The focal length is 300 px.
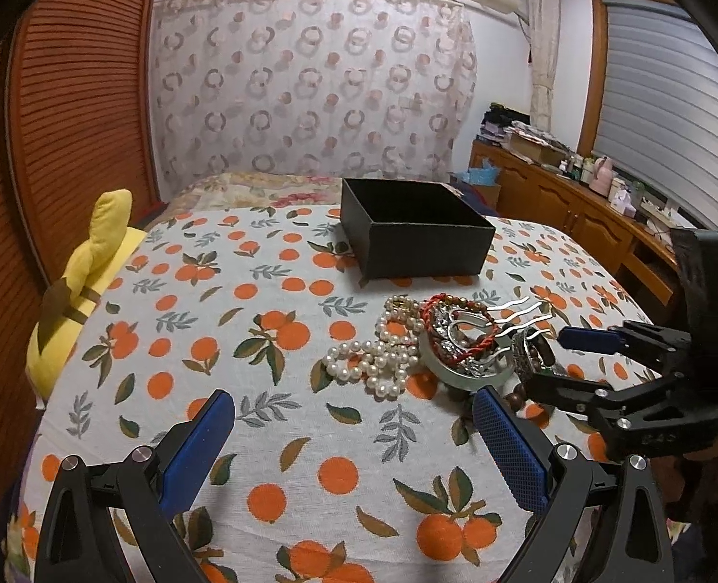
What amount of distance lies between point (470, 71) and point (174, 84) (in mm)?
2126

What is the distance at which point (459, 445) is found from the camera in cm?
15.1

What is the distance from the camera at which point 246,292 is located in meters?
0.241

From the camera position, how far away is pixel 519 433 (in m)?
0.074

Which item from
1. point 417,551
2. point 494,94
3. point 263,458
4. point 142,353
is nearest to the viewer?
point 417,551

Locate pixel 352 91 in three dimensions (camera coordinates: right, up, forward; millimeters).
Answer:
(-39, 1390, 1720)

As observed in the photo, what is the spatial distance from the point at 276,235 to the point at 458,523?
315 millimetres

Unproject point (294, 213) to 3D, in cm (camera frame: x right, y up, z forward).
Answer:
(-8.5, 10.4, 37.5)

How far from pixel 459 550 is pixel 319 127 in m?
2.188

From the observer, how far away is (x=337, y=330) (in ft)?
0.714

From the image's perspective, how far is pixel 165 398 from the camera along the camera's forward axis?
0.151 meters

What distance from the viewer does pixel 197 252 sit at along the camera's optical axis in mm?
286

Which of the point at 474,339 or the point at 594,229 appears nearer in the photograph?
the point at 474,339

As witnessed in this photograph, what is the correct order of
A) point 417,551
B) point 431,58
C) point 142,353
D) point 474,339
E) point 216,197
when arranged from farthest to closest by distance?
point 431,58
point 216,197
point 474,339
point 142,353
point 417,551

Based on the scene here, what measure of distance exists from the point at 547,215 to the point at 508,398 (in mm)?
1697

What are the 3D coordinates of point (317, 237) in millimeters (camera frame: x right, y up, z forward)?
(-46, 60, 326)

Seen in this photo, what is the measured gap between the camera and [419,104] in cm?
181.9

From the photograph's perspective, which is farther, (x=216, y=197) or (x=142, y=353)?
(x=216, y=197)

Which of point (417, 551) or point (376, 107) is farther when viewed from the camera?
point (376, 107)

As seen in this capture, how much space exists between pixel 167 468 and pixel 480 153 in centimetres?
248.0

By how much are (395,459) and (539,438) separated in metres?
0.094

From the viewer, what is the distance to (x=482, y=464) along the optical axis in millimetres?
141

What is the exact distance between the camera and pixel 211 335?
19.8cm
